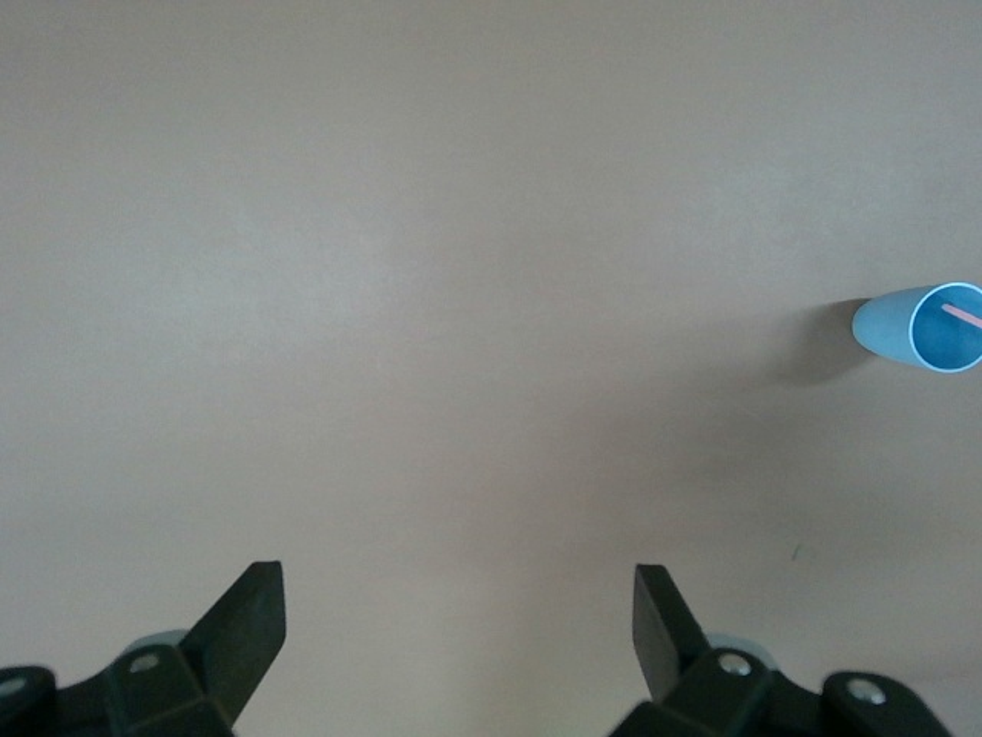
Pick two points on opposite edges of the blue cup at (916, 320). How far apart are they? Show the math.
Actual span ≈ 7.2 cm
Edge pixels: (916, 287), (916, 366)
Span in the image = 366 - 287 = 79 px
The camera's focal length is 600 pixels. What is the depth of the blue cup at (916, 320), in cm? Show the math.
Depth = focal length * actual span / span in the image = 600 * 7.2 / 79 = 54.7 cm
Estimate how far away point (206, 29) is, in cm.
57.2
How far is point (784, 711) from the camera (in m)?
0.099
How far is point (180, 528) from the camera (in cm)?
62.8
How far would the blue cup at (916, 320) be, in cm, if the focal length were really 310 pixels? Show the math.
Depth = focal length * actual span / span in the image = 310 * 7.2 / 79 = 28.3 cm
